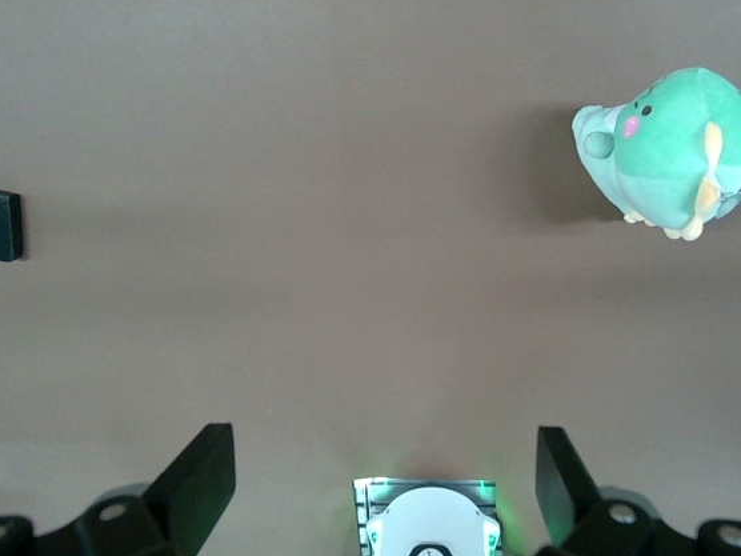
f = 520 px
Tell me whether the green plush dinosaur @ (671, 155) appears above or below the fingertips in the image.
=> above
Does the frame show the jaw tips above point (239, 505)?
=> yes
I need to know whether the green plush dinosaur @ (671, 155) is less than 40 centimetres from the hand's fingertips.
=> yes
